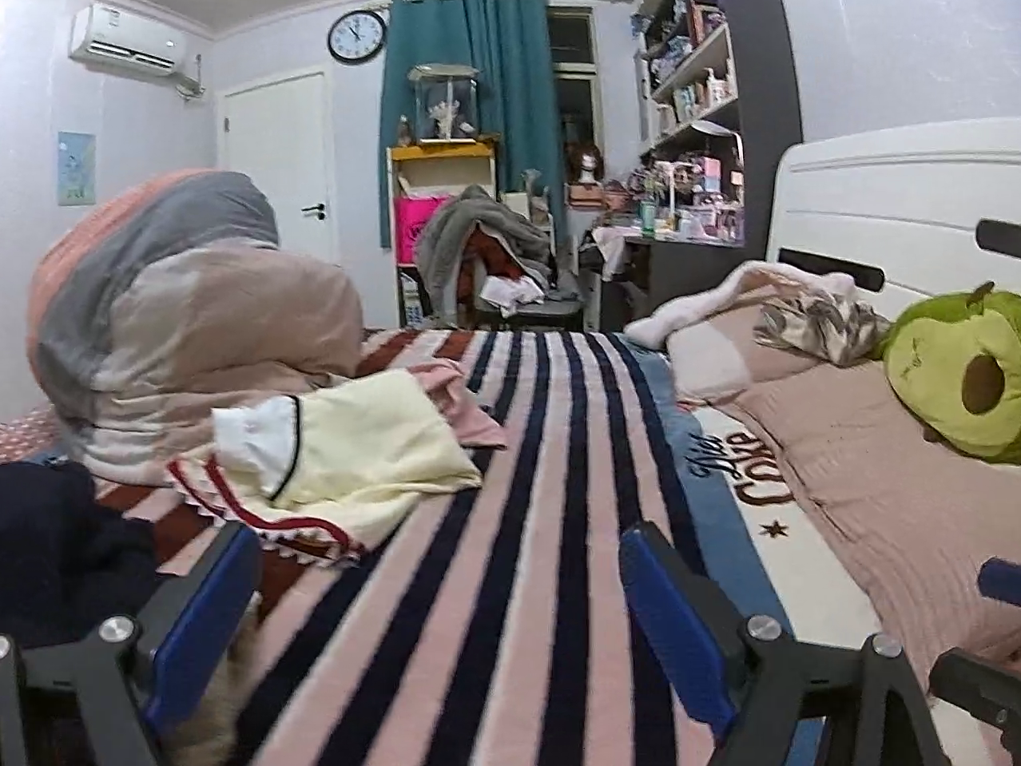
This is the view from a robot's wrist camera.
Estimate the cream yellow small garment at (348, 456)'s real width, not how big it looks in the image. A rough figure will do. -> I'd estimate 0.29 m.
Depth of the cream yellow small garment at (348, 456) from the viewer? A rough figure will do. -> 0.60 m, roughly.
